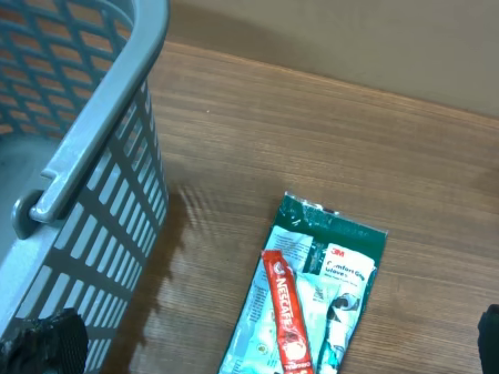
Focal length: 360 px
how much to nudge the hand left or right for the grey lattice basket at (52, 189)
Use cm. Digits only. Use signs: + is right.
-10.0
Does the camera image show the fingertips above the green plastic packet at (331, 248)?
No
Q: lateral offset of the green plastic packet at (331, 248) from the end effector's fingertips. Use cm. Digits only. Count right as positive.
4.6
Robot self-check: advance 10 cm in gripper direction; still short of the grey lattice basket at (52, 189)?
No
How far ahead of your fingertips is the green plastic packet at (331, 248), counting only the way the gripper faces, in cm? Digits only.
29.2
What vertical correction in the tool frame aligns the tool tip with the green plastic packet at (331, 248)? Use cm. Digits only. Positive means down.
16.9
